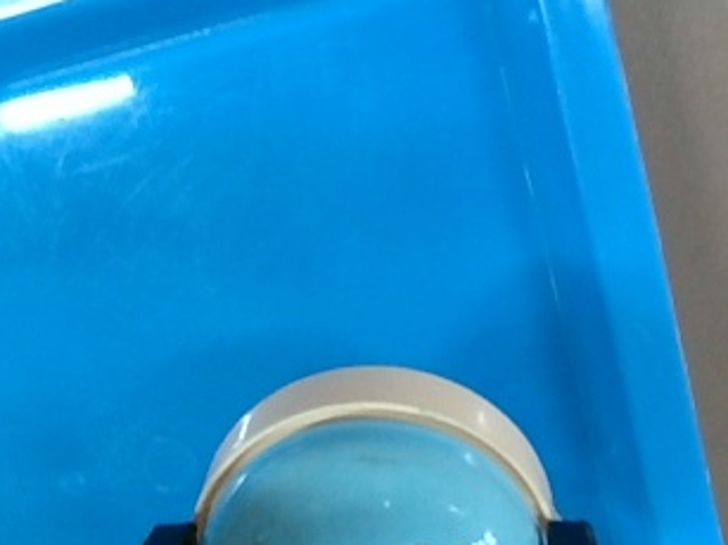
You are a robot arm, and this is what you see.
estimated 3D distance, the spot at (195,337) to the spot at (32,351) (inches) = 2
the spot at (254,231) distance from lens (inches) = 9
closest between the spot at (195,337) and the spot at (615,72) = spot at (615,72)
